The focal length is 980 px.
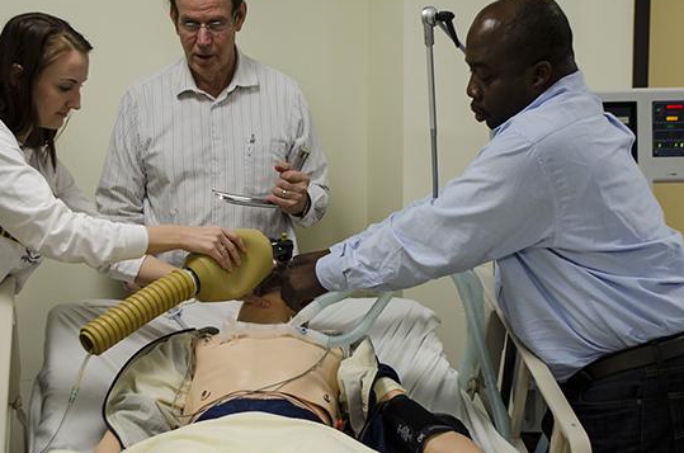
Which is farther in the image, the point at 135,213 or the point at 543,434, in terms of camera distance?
the point at 135,213

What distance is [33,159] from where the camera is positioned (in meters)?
2.24

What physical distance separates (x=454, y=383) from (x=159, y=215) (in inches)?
38.9

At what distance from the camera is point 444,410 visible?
2.36m

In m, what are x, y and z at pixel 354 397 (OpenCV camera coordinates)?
(0.03, 0.39, 2.19)

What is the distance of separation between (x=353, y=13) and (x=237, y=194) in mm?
798

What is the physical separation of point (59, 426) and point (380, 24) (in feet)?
5.34

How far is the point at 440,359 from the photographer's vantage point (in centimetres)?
246

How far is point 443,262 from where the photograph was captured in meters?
1.93

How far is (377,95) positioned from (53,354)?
1.35 metres

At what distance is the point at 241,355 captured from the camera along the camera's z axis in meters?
2.20

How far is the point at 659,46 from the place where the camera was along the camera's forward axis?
3.16 m

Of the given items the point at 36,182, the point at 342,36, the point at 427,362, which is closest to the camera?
the point at 36,182

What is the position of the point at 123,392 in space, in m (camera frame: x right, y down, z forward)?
(-0.49, 0.37, 2.17)

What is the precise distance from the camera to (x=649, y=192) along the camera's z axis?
2.01 metres

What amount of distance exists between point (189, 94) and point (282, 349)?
910 mm

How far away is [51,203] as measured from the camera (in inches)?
76.5

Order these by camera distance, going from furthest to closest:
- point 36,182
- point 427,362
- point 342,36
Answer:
point 342,36, point 427,362, point 36,182

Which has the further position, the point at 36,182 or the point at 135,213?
the point at 135,213

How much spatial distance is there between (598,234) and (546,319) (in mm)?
210

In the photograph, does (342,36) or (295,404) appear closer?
(295,404)

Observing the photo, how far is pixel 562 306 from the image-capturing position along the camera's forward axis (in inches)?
77.6

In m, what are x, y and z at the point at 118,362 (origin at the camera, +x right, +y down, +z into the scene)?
(-0.55, 0.34, 2.39)
